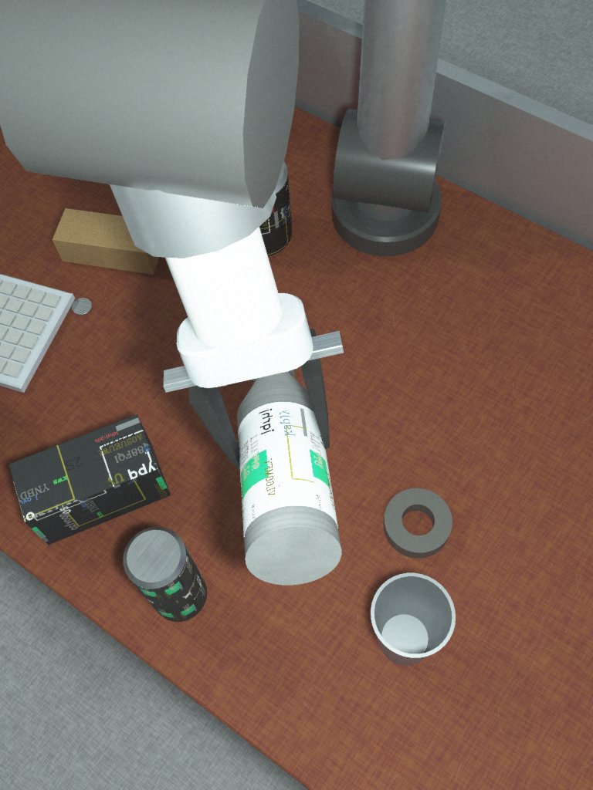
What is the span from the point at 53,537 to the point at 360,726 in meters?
0.347

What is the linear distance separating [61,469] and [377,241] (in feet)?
1.421

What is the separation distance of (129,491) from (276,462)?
35.4cm

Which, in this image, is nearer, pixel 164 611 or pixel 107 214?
pixel 164 611

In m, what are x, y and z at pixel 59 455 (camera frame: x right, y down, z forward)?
(-0.228, 0.058, 0.810)

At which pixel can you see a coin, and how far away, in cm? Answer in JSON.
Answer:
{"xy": [82, 306], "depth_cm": 97.4}

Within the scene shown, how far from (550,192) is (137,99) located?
2.389 feet

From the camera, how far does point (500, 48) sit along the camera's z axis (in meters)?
2.400

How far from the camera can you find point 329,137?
3.541 ft

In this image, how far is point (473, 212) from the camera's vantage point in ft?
3.326

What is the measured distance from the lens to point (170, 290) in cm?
98.2

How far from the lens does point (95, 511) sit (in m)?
0.823

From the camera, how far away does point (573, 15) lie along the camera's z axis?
96.40 inches

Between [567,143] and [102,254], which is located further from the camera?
[102,254]

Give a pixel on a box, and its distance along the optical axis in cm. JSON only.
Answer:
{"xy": [99, 242], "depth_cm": 96.4}

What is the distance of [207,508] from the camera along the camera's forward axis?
0.856 meters

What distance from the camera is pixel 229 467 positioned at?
87.6cm

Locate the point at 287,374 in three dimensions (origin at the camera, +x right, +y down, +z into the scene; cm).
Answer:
(-0.6, -1.4, 57.8)

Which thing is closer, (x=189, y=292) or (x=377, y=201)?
(x=189, y=292)
